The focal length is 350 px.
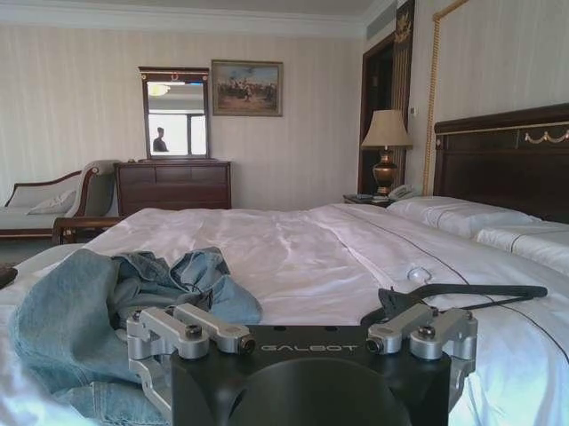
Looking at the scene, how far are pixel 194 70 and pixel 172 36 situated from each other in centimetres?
42.4

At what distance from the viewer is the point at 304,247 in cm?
135.1

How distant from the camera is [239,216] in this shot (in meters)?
2.02

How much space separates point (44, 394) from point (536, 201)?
205.0 cm

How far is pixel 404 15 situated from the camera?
119.31 inches

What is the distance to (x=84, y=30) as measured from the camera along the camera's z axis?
3627 mm

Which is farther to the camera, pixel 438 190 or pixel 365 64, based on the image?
pixel 365 64

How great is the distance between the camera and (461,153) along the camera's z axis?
228.0cm

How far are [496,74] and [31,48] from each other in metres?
4.27

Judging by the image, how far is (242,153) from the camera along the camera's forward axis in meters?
4.10

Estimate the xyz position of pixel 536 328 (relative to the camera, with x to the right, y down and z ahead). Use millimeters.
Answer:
(506, 225, 679)

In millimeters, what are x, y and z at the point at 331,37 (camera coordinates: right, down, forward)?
(588, -2063, 4004)

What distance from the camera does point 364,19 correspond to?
3933mm

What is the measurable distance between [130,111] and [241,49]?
1421 mm

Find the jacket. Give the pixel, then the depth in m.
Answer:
(107, 301), 0.654 m

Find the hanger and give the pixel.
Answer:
(471, 289)

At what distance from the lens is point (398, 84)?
318.4cm

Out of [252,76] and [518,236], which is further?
[252,76]

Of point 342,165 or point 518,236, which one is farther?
point 342,165
